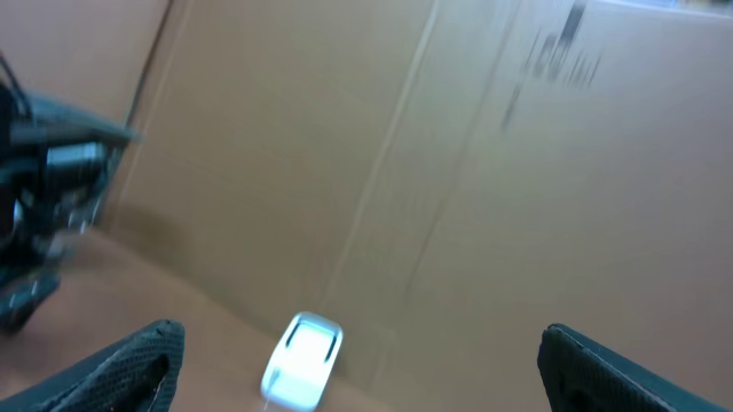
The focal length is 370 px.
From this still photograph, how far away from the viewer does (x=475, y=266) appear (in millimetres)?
621

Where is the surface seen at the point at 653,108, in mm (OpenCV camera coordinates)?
(435, -144, 551)

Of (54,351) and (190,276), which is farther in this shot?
(190,276)

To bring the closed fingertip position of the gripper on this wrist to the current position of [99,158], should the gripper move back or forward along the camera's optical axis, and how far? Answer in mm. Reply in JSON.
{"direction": "forward", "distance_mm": 290}

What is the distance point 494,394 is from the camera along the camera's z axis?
590mm

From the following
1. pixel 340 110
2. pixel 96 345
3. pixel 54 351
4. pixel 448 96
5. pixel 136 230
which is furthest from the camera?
pixel 136 230

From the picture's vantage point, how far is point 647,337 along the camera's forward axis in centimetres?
52.5

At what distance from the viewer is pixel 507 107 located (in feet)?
2.06

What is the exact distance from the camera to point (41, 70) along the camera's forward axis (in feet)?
2.78

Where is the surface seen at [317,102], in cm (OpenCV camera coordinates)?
(-9.4, -21.1, 76.8)

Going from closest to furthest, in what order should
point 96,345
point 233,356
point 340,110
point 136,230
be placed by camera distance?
point 96,345 → point 233,356 → point 340,110 → point 136,230

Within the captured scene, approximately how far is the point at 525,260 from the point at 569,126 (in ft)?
0.74

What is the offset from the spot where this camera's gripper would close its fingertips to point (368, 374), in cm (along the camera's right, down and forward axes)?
(0.9, 27.3, 57.3)

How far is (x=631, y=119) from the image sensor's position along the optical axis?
0.56 m

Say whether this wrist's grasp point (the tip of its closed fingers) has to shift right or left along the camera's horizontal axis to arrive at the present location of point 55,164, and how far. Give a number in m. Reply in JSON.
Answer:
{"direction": "left", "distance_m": 0.296}

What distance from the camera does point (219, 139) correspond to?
859 mm

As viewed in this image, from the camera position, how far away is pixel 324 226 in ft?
2.40

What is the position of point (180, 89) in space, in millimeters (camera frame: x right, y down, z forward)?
(-460, -288, 928)

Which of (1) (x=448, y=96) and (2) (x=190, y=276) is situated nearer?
(1) (x=448, y=96)

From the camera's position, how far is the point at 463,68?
0.66 m

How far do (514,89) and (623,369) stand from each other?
63.7 centimetres

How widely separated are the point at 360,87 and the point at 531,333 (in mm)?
535

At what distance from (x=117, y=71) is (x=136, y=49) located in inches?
3.14

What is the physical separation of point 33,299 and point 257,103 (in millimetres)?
562

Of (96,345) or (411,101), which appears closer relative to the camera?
(96,345)

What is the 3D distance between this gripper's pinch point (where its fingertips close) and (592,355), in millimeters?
51

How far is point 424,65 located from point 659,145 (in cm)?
39.5
